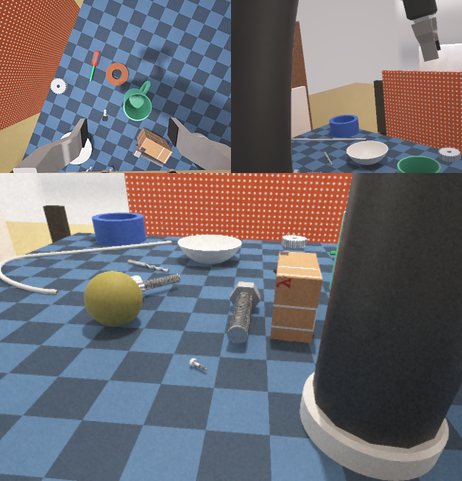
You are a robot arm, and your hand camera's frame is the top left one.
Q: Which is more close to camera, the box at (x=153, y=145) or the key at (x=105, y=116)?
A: Going with the box.
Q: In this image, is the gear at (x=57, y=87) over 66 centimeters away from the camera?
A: no
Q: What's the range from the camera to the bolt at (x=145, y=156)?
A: It's roughly 397 millimeters from the lens.
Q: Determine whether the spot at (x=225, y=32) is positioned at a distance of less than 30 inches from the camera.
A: yes
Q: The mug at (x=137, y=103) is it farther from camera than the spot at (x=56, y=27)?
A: no
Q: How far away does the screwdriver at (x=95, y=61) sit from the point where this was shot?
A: 384 millimeters or so.
